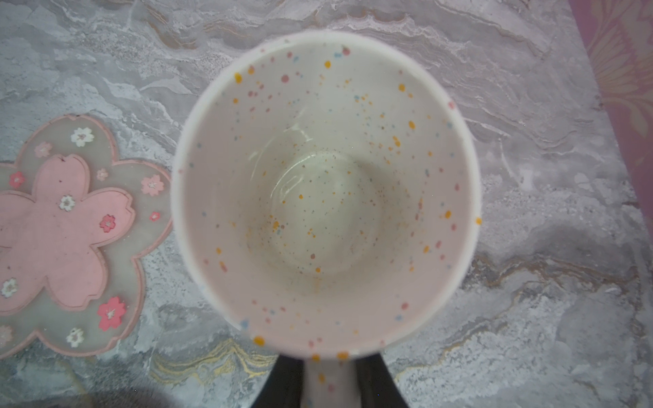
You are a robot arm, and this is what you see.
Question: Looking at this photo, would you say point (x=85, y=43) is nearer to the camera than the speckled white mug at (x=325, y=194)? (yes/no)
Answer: No.

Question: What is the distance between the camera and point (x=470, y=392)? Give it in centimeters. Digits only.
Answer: 15.0

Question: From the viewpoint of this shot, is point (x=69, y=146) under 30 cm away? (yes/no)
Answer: Yes.

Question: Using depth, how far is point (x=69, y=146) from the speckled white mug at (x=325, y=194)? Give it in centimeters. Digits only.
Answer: 18.7

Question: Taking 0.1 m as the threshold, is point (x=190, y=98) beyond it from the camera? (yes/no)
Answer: Yes.

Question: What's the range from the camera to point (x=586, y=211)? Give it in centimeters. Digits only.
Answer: 17.7

